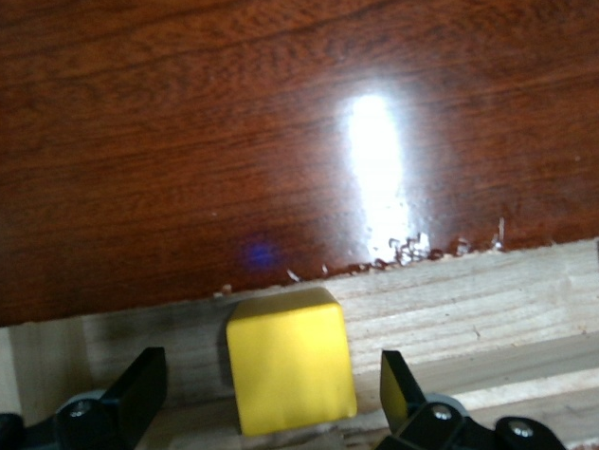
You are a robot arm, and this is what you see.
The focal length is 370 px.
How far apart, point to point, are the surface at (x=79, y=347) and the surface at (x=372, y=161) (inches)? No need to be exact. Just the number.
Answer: 7
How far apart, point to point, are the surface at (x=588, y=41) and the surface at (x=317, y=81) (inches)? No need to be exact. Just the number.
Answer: 4
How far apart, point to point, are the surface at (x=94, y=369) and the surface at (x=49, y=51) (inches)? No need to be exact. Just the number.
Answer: 6
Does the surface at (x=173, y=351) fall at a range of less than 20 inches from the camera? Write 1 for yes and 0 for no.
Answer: 1
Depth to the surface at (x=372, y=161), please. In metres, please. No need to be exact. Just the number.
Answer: 0.12
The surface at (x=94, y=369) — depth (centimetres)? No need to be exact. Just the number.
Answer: 19
